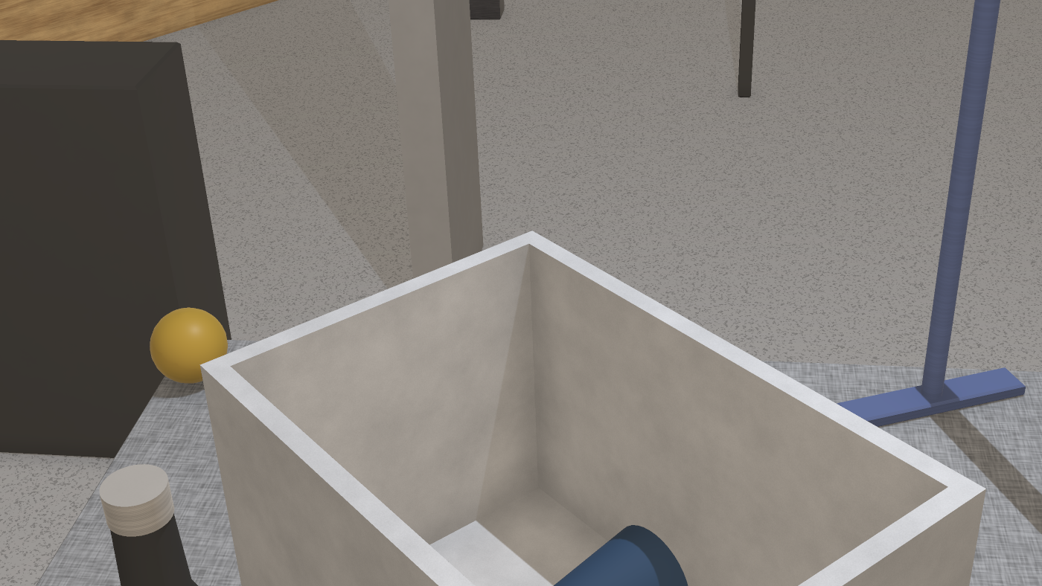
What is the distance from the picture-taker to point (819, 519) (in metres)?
0.81

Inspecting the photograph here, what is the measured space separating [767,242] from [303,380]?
2.05 meters

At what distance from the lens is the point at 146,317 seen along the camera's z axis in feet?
6.92

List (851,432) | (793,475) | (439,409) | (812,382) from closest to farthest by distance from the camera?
(851,432) → (793,475) → (439,409) → (812,382)

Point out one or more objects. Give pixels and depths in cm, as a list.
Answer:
- ball (187, 343): 117.5 cm

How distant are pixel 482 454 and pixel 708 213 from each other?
6.531 ft

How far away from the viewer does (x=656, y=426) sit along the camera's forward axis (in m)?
0.91

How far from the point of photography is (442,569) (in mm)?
676

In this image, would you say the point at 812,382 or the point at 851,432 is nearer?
the point at 851,432

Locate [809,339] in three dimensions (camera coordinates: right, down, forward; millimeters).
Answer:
(526, 85, 2501)

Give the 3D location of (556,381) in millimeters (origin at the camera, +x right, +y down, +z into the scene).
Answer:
(26, 64, 993)

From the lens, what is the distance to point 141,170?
1.98 metres

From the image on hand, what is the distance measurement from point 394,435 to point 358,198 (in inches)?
84.70

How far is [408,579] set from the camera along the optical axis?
69.3cm

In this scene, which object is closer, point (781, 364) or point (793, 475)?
point (793, 475)

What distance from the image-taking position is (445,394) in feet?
3.17

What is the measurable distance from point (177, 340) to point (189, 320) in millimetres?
21

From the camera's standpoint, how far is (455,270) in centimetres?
93.0
